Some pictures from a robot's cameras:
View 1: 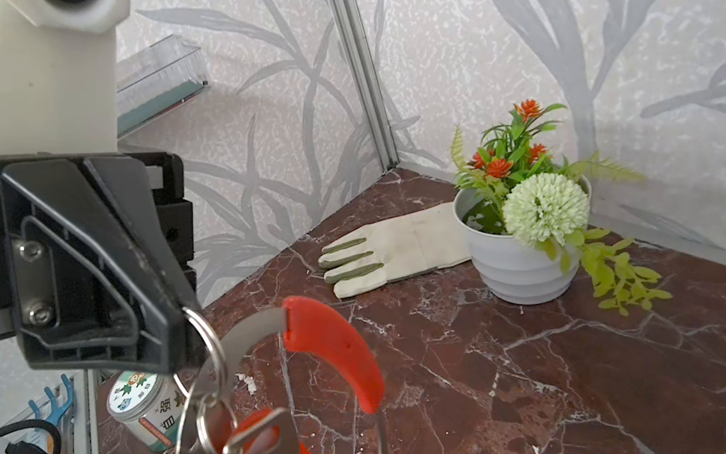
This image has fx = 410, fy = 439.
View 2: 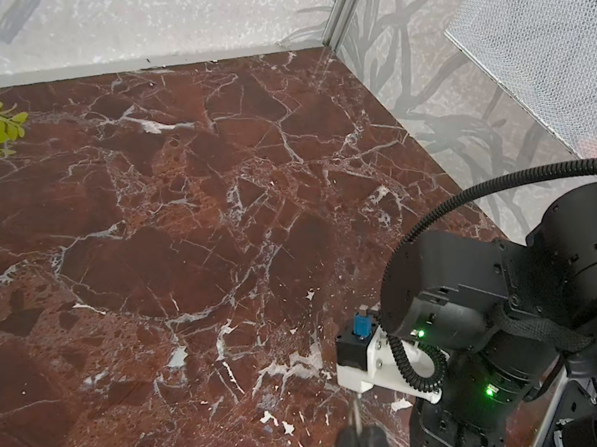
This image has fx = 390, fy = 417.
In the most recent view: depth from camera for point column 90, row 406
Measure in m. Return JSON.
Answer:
{"value_m": 0.361}
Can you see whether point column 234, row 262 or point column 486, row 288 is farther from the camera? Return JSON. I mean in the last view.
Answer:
{"value": "point column 234, row 262"}
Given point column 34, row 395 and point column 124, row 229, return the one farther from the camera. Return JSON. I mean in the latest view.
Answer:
{"value": "point column 124, row 229"}
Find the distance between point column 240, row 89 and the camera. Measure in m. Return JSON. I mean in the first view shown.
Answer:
{"value_m": 0.716}
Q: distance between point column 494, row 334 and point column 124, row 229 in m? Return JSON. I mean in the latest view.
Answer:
{"value_m": 0.387}
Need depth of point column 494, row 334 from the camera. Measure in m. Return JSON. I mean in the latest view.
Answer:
{"value_m": 0.240}
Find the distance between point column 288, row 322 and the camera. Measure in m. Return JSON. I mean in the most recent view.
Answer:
{"value_m": 0.455}
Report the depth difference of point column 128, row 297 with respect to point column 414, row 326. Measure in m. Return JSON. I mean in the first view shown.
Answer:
{"value_m": -0.459}
